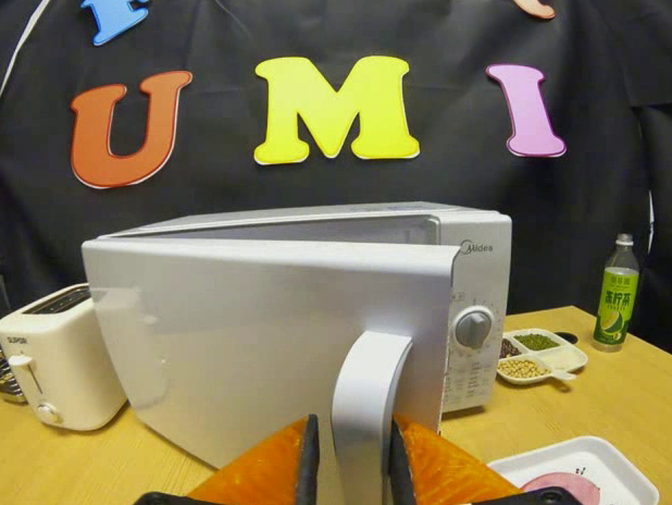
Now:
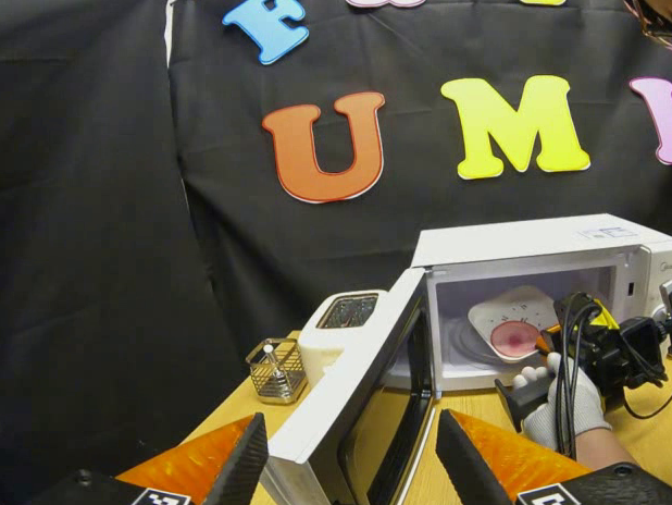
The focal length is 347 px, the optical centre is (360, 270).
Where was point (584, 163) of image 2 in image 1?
[411, 151]
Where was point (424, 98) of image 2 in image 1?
[236, 77]
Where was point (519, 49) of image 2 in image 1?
[358, 29]
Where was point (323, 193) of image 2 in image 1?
[109, 177]
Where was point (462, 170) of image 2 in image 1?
[260, 154]
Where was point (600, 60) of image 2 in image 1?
[456, 44]
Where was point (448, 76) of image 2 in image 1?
[269, 55]
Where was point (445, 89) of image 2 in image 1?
[260, 68]
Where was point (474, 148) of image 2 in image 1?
[278, 130]
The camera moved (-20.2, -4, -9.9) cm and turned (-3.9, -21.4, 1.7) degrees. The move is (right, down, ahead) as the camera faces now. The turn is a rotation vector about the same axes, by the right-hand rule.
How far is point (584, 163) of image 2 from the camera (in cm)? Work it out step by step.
Match in image 1: (411, 151)
Lens distortion: too large to triangulate
Estimated depth ≈ 67.8 cm
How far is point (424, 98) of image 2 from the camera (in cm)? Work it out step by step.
Match in image 1: (236, 77)
Lens distortion: too large to triangulate
Estimated depth ≈ 71.8 cm
